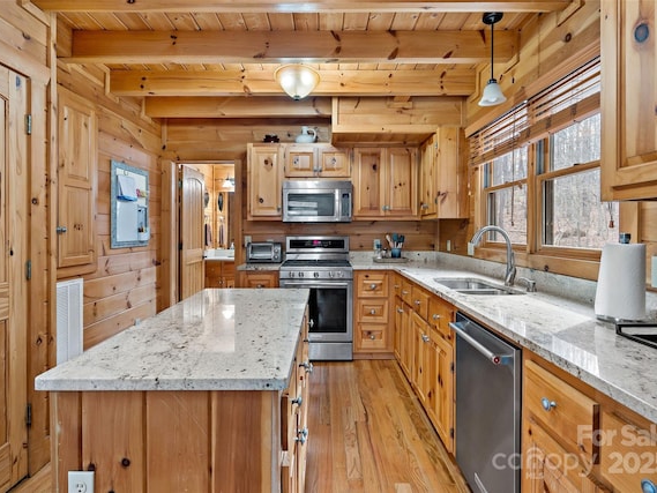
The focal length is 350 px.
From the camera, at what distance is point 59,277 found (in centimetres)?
236

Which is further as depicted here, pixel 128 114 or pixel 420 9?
pixel 128 114

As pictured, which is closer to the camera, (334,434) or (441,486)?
(441,486)

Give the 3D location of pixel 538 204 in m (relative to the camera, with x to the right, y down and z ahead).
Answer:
(1.30, -0.26, 2.20)

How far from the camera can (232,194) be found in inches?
244

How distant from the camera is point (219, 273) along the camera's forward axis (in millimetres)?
5624

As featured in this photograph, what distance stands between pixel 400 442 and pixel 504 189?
195 cm

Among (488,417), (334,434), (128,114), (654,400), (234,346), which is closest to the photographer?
(654,400)

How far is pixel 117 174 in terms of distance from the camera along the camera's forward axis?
3.08 m

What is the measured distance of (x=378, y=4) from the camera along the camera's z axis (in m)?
1.87

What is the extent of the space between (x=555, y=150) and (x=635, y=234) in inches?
32.9

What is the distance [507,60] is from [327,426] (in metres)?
2.78

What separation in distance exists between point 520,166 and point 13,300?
10.4 feet

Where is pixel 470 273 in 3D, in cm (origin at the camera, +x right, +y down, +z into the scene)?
(120, 22, 298)

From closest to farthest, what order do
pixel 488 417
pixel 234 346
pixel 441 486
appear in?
pixel 234 346, pixel 488 417, pixel 441 486

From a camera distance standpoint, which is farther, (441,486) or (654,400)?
(441,486)

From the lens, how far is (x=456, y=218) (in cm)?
335

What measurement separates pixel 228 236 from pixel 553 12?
5.47 m

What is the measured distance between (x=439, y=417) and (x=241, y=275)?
2.18 meters

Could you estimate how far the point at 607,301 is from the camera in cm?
129

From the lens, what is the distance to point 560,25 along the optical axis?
1.96 meters

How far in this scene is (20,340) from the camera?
1876 mm

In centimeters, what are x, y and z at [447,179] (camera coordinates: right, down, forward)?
(107, -61, 320)
